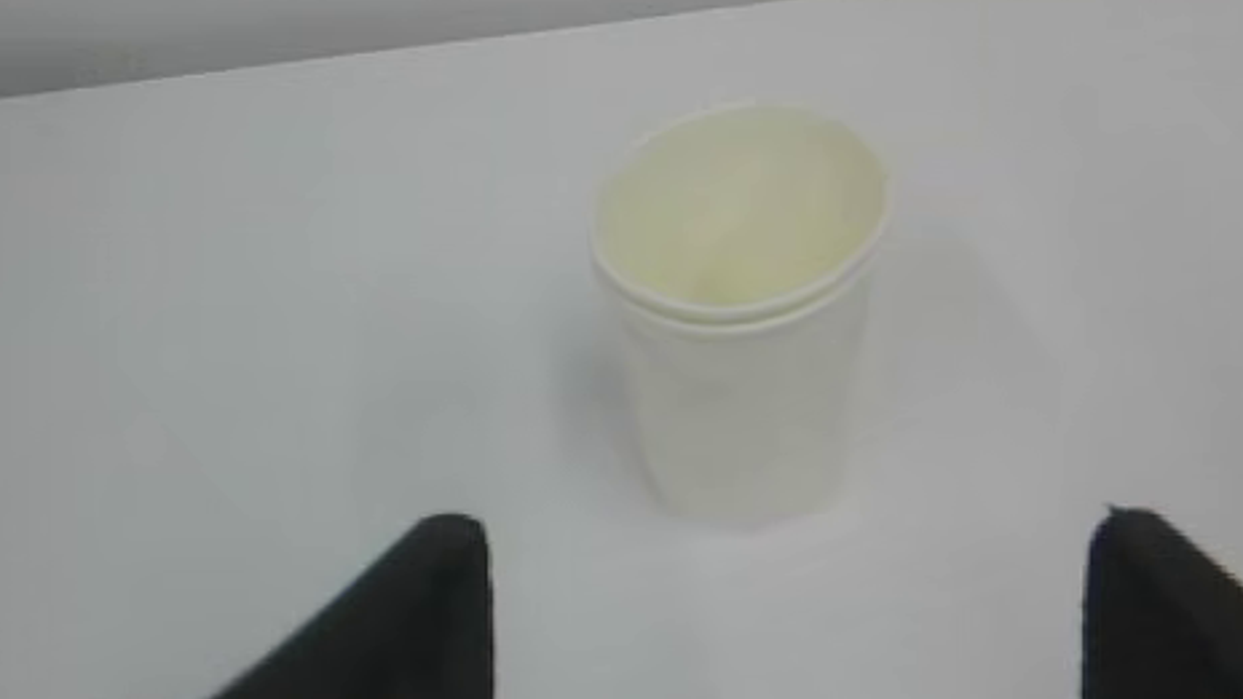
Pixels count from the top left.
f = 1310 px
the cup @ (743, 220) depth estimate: 33 cm
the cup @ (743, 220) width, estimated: 5 cm
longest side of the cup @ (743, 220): 10 cm
